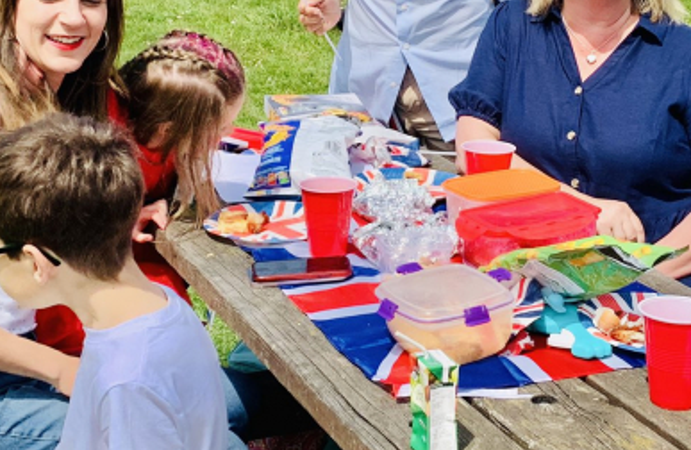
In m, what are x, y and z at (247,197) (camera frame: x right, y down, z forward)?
(-0.27, -0.08, 3.38)

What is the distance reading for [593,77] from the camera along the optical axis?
136 inches

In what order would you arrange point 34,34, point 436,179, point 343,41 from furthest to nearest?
point 343,41, point 436,179, point 34,34

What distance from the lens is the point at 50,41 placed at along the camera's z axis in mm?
2912

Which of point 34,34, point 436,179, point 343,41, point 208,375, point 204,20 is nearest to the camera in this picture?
point 208,375

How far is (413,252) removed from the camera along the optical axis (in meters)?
2.78

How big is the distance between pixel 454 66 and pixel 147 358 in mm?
2557

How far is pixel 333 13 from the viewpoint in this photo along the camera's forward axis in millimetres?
4299

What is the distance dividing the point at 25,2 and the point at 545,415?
5.22ft

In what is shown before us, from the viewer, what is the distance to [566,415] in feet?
7.14

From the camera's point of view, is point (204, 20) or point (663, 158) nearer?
point (663, 158)

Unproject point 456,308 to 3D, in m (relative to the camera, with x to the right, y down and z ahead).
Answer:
(0.21, 0.16, 2.34)

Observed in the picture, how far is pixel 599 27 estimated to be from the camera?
11.4 ft

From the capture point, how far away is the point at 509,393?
226cm

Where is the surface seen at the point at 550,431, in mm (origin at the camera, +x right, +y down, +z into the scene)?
(358, 357, 2121)

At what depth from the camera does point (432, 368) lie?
1.98 metres

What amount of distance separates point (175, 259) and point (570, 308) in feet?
3.66

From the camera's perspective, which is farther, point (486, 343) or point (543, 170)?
point (543, 170)

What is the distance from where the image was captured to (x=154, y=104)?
3300 mm

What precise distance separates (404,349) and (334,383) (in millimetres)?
163

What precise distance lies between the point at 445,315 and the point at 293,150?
129cm

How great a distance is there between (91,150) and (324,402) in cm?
63

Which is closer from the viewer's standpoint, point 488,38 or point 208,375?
point 208,375
